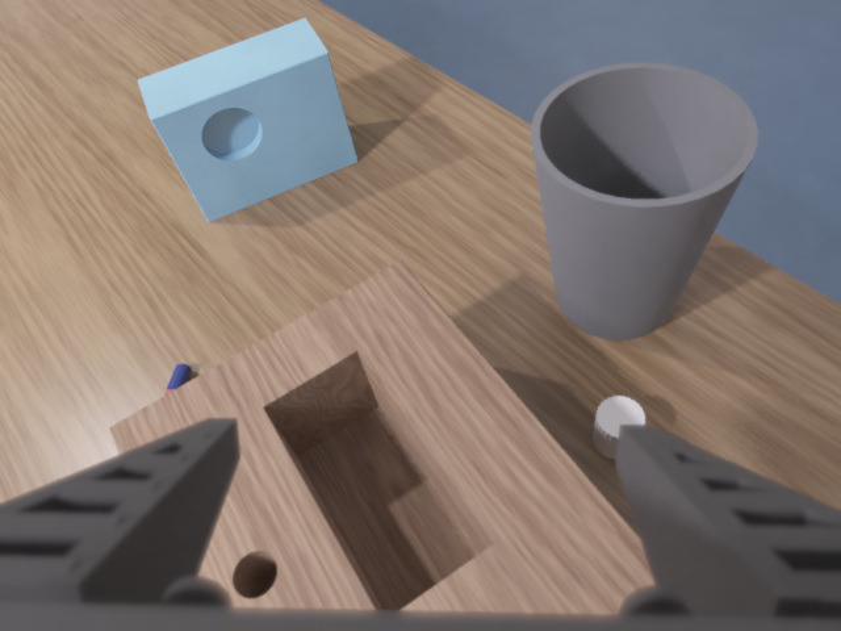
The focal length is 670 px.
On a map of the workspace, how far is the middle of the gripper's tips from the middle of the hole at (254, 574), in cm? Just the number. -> 5.7
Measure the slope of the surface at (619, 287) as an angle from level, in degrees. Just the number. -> 83
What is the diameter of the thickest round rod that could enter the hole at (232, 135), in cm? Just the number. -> 2.8
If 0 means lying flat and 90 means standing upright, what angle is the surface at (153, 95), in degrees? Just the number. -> 0
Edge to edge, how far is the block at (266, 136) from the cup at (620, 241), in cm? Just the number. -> 12.1
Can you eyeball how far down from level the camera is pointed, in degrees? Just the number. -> 54
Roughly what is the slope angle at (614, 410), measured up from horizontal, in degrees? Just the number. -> 0
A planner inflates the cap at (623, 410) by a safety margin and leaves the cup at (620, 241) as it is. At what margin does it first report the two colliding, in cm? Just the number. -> 3.3
